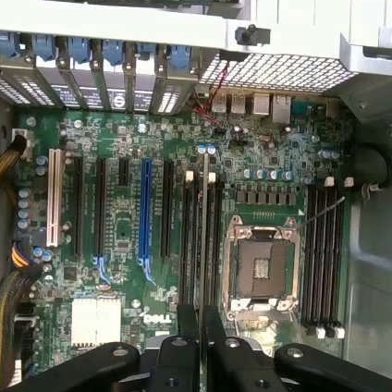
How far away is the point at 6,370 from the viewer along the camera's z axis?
0.25 m

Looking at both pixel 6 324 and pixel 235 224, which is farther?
pixel 235 224

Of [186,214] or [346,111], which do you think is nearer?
[186,214]

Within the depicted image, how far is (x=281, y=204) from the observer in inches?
14.30

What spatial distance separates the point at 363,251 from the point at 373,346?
8.6 centimetres

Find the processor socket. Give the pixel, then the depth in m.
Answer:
(258, 266), 0.359 m

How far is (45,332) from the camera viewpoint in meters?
0.32

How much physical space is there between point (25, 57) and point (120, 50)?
5.9cm

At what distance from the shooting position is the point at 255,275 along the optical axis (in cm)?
35.8

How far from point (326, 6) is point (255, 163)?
19.0 centimetres

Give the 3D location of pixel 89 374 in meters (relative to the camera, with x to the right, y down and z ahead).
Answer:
(-0.026, 0.044, 0.085)

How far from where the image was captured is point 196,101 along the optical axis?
33.5cm

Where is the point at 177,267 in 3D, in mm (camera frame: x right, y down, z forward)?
(-18, 68, 346)

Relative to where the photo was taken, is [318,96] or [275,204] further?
[275,204]

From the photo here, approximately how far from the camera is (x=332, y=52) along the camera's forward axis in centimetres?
20.8

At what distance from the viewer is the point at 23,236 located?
31.7 centimetres

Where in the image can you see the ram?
(205,229)

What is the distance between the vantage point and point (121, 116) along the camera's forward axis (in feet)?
1.10

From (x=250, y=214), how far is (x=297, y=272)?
7.5 centimetres
